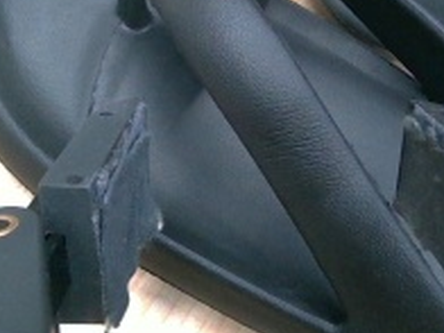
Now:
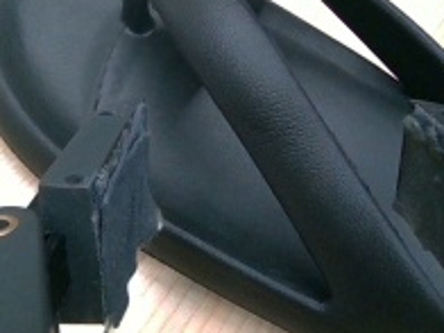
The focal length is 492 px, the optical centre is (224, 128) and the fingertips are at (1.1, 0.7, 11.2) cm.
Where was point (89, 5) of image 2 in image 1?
out of view
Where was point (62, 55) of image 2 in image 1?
[52, 54]
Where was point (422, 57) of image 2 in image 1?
[442, 55]
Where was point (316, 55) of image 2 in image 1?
[326, 52]
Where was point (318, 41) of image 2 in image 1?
[329, 37]
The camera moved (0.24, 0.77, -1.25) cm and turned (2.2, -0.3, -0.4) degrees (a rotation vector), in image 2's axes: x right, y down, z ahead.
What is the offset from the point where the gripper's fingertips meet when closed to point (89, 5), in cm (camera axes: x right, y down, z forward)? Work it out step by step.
In image 1: out of view, so can't triangulate
Depth: about 19.3 cm
Right of the camera = (x - centre x) * depth / focal length = (89 - 224) * 19.3 / 492 = -5.3 cm
Down from the camera = (y - centre y) * depth / focal length = (5 - 128) * 19.3 / 492 = -4.8 cm
From the fingertips = (right, down, depth) - fingertips = (-5.3, -4.8, 19.3) - (1.1, 0.7, 11.2) = (-6.4, -5.5, 8.1) cm
Between the fingers? no
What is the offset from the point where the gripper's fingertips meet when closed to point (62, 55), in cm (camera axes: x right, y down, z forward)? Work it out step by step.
In image 1: (52, 54)
Lens distortion: small
Corrected for the turn = (52, 54) rotated by (-2.2, 0.3, 0.4) degrees = (56, 72)
Parallax in y = 72 - 55 = 17 px
Pixels from centre = 72 - 128 = -56 px
Depth = (focal length * move down - pixels from centre * move ahead) / parallax = (492 * 0.77 - (-56) * (-1.25)) / 17 = (378.84 - 70) / 17 = 308.84 / 17 = 18.2 cm
Right of the camera = (x - centre x) * depth / focal length = (62 - 224) * 18.2 / 492 = -6.0 cm
Down from the camera = (y - centre y) * depth / focal length = (55 - 128) * 18.2 / 492 = -2.7 cm
From the fingertips = (right, down, depth) - fingertips = (-6.0, -2.7, 18.2) - (1.1, 0.7, 11.2) = (-7.1, -3.4, 7.0) cm
Between the fingers? no
